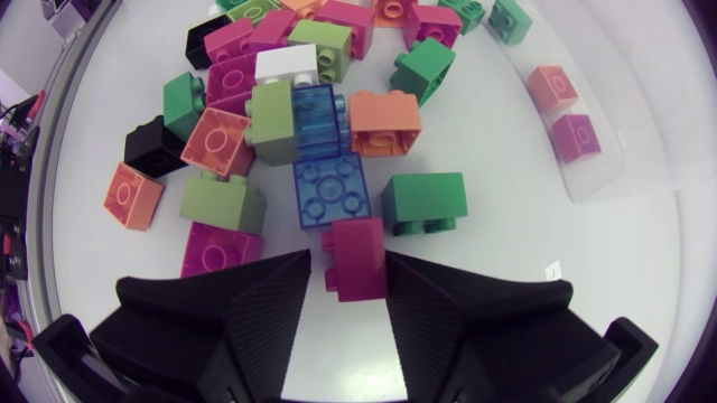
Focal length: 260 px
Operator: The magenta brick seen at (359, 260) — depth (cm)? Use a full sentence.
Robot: The magenta brick seen at (359, 260) lies at roughly 9.2 cm from the camera.
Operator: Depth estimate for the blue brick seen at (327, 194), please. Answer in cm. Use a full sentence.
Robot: The distance between the lens and the blue brick seen at (327, 194) is 11.1 cm.
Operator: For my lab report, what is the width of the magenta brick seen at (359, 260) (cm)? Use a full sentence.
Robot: To fit around the magenta brick seen at (359, 260), the fingers should spread 2.0 cm.
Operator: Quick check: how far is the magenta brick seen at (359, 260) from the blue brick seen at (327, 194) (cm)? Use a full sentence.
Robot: The straight-line distance between the magenta brick seen at (359, 260) and the blue brick seen at (327, 194) is 3.3 cm.
